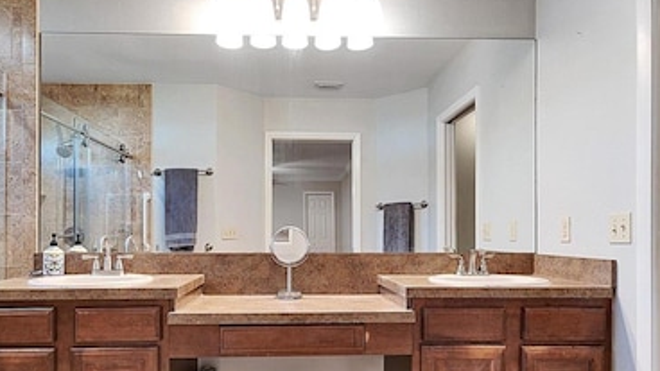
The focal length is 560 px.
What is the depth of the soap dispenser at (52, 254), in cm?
248.6
